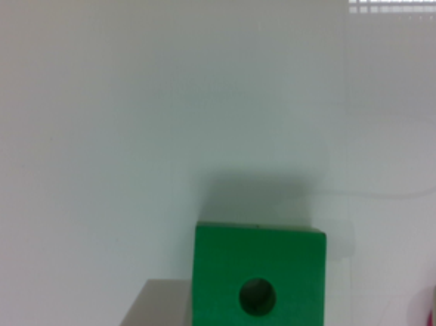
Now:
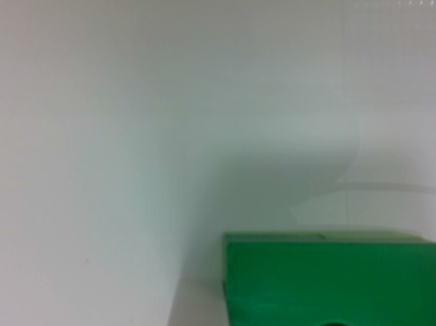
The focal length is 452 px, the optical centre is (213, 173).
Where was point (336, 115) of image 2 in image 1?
[277, 147]
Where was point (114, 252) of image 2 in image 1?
[134, 233]
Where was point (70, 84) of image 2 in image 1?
[107, 126]
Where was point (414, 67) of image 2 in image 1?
[328, 116]
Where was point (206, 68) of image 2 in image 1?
[194, 116]
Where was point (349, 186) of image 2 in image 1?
[285, 192]
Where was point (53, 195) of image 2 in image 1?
[96, 196]
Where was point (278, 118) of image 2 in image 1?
[240, 148]
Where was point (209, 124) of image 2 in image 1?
[195, 152]
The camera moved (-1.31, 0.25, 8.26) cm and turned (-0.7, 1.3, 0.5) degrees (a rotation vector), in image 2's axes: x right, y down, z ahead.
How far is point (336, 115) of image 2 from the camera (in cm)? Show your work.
Match in image 1: (277, 147)
Lens distortion: small
With the camera's turn undone = (277, 147) rotated by (0.7, -1.3, -0.5) degrees = (266, 141)
Parallax in x = 266 - 336 = -70 px
Pixels from centre = 266 - 213 = 53 px
Depth = (focal length · move right - pixels from centre · move ahead) / parallax = (452 · (-1.31) - 53 · 8.26) / (-70) = (-592.12 - 437.78) / (-70) = -1029.9 / (-70) = 14.7 cm
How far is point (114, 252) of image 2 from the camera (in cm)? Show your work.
Match in image 1: (134, 233)
Lens distortion: small
With the camera's turn undone = (134, 233) rotated by (0.7, -1.3, -0.5) degrees = (124, 228)
Parallax in y = 228 - 252 = -24 px
Pixels from centre = 228 - 173 = 55 px
Depth = (focal length · move down - pixels from centre · move ahead) / parallax = (452 · 0.25 - 55 · 8.26) / (-24) = (113 - 454.3) / (-24) = -341.3 / (-24) = 14.2 cm
